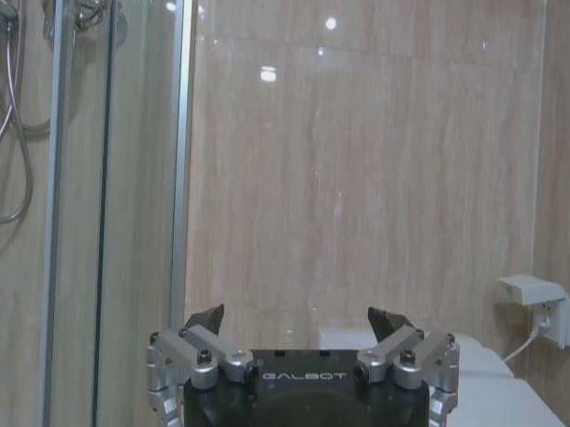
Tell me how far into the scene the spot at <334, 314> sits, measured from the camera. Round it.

86 cm

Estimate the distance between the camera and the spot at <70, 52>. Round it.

44 cm

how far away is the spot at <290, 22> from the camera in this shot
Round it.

89 cm

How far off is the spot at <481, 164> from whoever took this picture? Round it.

93 cm

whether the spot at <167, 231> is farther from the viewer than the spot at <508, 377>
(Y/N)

Y

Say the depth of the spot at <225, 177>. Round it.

86 cm

